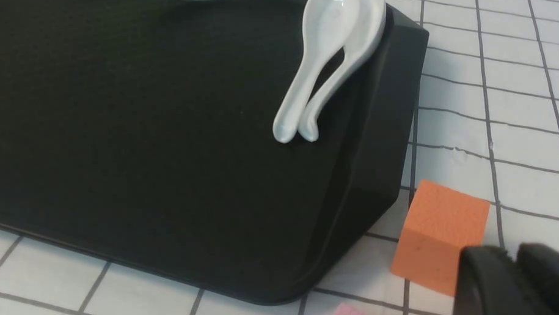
[request] Of the spot at pixel (184,161) and the spot at pixel (35,21), which has the smaller depth?
[reply] the spot at pixel (184,161)
[request] For this image, determine the depth of the spot at pixel (488,12).
[reply] 50.8 cm
[request] Is the spot at pixel (130,284) less than 40 cm out from the lens? (yes/no)
[reply] yes
[request] Of the spot at pixel (313,310) and the spot at pixel (129,21), which is a longer way from the camera?
[reply] the spot at pixel (129,21)
[request] Need depth of the spot at pixel (165,175) from the camera.
[reply] 32.7 cm
